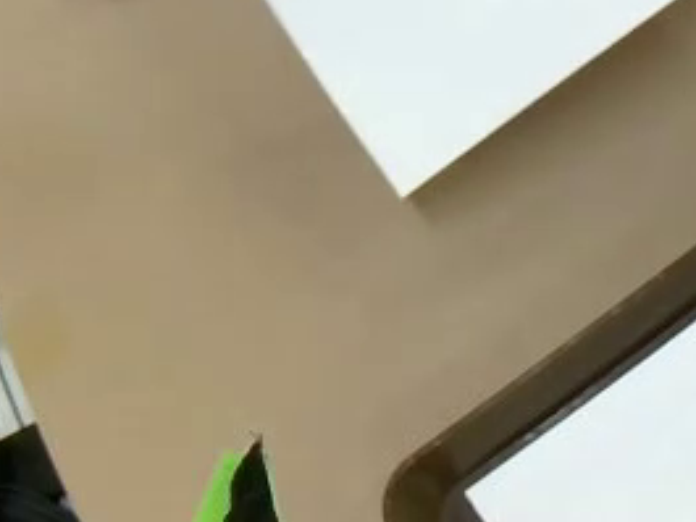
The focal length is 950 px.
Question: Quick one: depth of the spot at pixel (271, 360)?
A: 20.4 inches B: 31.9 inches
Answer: A

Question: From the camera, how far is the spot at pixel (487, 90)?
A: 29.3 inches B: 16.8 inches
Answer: B

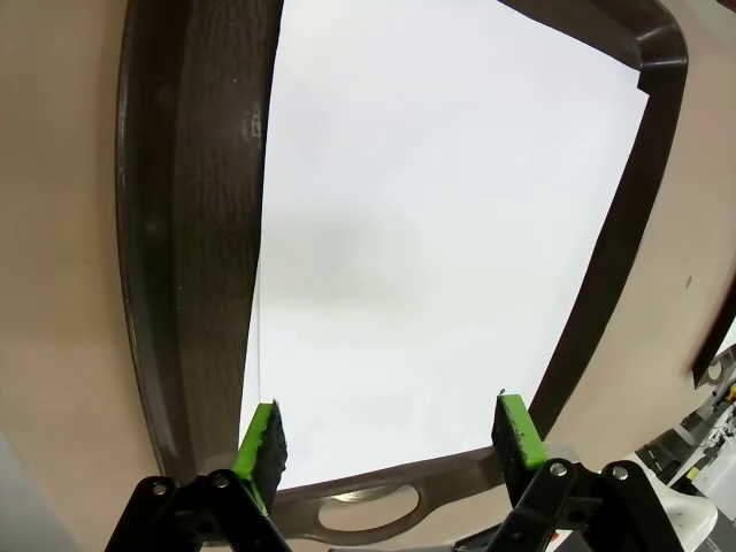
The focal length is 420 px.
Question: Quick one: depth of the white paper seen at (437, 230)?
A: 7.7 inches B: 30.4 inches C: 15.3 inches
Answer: A

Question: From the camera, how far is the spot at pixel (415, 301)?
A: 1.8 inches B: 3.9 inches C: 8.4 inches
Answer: C

